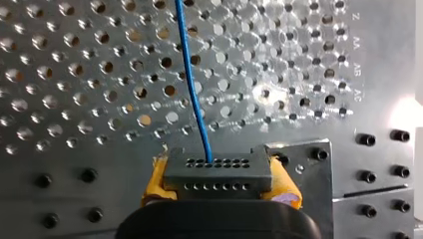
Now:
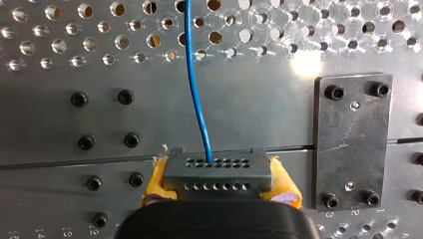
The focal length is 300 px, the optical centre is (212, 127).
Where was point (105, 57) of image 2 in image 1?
[72, 140]
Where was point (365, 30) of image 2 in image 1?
[302, 104]
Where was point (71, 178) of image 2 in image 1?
out of view
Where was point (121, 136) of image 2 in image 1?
[89, 211]
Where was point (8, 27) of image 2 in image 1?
out of view
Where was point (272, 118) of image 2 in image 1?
hidden
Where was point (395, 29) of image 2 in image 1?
[328, 102]
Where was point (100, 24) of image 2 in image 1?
[67, 112]
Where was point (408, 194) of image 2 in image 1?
out of view
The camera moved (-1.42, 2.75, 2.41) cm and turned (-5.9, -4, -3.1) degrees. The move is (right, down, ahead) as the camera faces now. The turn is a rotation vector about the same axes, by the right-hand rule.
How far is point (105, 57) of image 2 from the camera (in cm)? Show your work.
Same point in image 1: (72, 140)
Lens distortion: small
Corrected for the turn = (72, 140) rotated by (5.9, 4, 3.1) degrees = (97, 102)
Shift in y = 102 - 57 = 45 px
Pixels from centre = 102 - 127 = -25 px
Depth = (focal length * move down - pixels from centre * move ahead) / shift = (300 * 2.75 - (-25) * 2.41) / 45 = (825 - (-60.25)) / 45 = 885.25 / 45 = 19.7 cm
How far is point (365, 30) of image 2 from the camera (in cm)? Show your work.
Same point in image 1: (302, 104)
Lens distortion: small
Corrected for the turn = (302, 104) rotated by (5.9, 4, 3.1) degrees = (329, 77)
Shift in y = 77 - 30 = 47 px
Pixels from centre = 77 - 127 = -50 px
Depth = (focal length * move down - pixels from centre * move ahead) / shift = (300 * 2.75 - (-50) * 2.41) / 47 = (825 - (-120.5)) / 47 = 945.5 / 47 = 20.1 cm
